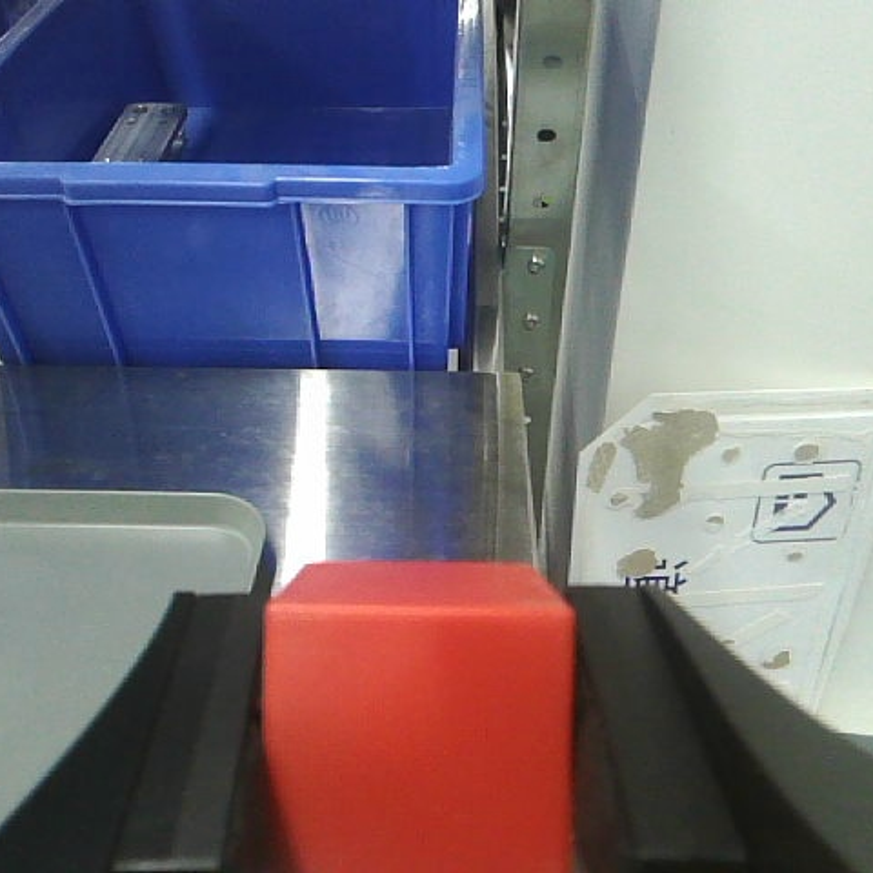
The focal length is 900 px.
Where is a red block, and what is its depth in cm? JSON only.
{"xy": [421, 677], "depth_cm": 9.2}
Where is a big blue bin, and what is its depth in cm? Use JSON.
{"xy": [302, 237], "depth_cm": 53.8}
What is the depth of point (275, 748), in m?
0.093
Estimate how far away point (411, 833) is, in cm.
9.4
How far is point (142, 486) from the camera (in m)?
0.499
